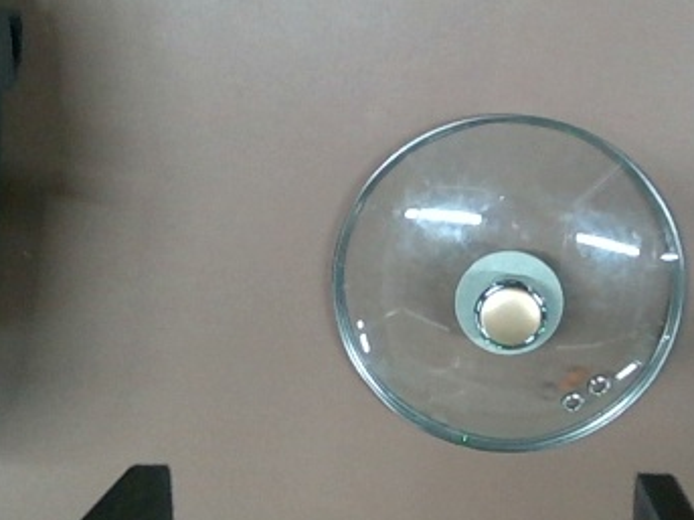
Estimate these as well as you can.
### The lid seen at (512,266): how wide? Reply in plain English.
The estimated width of the lid seen at (512,266) is 241 mm.

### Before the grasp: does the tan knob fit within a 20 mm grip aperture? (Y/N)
N

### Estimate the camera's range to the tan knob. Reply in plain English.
The distance between the lens and the tan knob is 485 mm.

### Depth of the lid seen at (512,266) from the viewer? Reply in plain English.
The camera's distance to the lid seen at (512,266) comes out to 504 mm.

